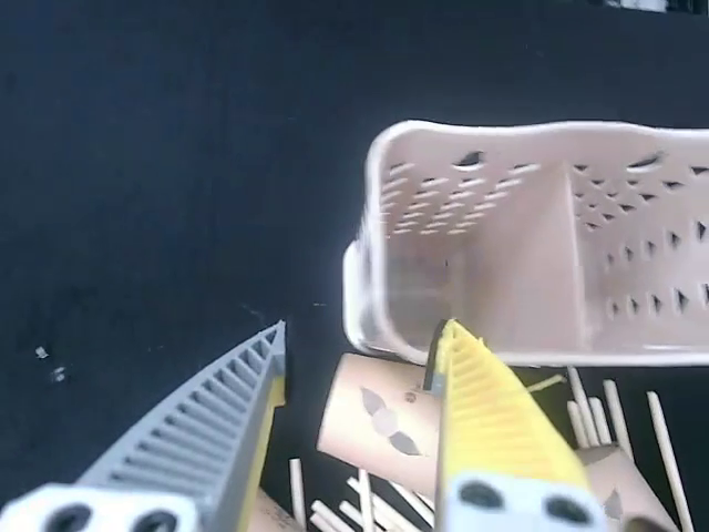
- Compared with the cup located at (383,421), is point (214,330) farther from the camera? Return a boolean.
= True
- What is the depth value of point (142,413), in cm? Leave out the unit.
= 29.5
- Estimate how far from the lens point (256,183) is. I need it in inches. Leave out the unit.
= 12.8
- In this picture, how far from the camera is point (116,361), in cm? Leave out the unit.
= 30.0
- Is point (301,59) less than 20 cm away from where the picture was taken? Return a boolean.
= False
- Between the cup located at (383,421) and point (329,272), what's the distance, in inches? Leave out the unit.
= 3.9
